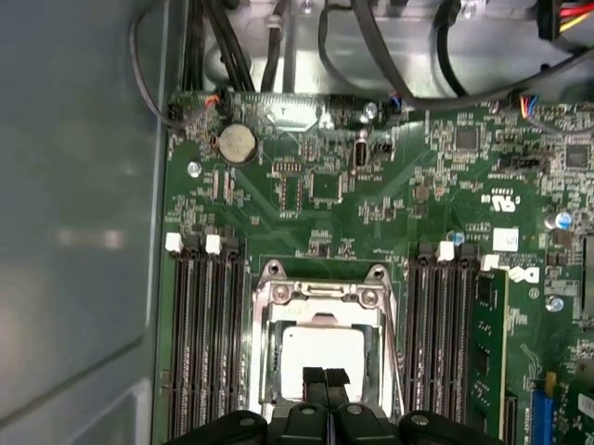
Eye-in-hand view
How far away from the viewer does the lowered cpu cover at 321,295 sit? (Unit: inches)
Looks like 7.5 in.
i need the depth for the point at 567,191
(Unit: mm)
About 192 mm.
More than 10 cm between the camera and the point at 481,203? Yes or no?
yes
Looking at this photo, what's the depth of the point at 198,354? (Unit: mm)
It's about 195 mm away.
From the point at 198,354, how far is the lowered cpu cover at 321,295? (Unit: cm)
About 7.3 cm apart.
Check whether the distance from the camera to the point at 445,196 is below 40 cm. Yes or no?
yes
